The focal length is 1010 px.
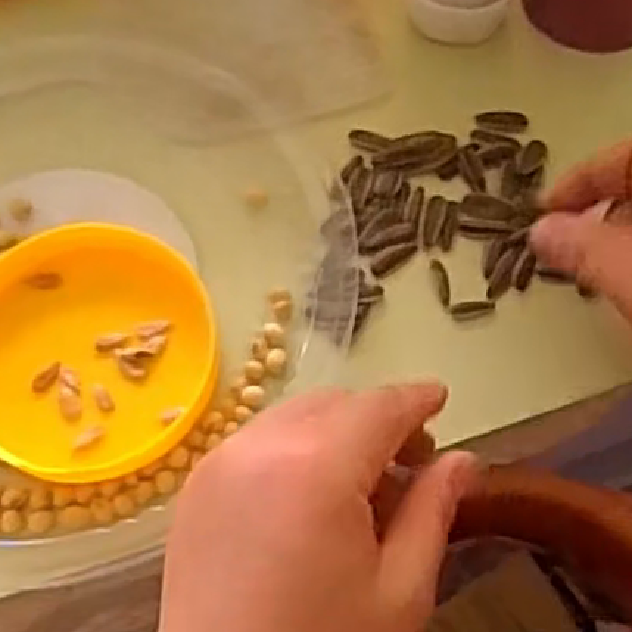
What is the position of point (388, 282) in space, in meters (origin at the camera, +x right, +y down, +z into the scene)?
(0.030, -0.014, 0.415)

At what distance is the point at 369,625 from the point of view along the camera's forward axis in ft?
0.91

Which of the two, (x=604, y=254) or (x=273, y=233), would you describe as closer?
(x=604, y=254)

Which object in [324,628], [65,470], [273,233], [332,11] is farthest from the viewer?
[332,11]

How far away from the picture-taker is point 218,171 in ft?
1.44

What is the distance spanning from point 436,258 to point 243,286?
0.267 feet

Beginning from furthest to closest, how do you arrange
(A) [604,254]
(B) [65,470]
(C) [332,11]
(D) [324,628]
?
(C) [332,11]
(B) [65,470]
(A) [604,254]
(D) [324,628]

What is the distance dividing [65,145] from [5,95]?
38 mm

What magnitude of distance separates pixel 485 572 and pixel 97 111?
1.214ft

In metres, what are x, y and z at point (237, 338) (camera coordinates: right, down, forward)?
(-0.032, 0.009, 0.421)

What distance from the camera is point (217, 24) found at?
0.47m

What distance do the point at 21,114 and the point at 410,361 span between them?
0.680 ft

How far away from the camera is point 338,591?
275mm

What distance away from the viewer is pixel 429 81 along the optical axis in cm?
45.9

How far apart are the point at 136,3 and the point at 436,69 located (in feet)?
0.47

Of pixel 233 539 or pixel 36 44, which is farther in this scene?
pixel 36 44

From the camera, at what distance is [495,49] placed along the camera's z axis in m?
0.47

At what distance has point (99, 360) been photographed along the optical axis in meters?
0.40

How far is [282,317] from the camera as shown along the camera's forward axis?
410 millimetres

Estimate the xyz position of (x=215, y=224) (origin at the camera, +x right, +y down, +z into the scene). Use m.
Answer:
(-0.042, -0.039, 0.433)

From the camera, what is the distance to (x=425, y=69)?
462 mm

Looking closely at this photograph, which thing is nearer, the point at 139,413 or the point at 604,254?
the point at 604,254

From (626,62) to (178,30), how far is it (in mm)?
206
